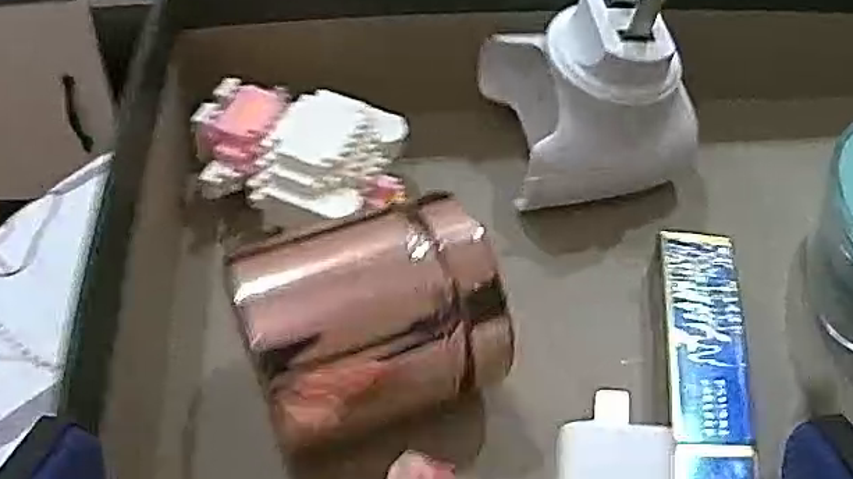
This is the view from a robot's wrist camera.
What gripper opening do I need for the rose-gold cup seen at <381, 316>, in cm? 5.2 cm
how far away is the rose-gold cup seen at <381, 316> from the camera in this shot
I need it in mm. 165 mm
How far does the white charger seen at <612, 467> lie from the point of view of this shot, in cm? 14.5 cm
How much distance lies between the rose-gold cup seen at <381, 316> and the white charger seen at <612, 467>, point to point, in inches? 2.1 in
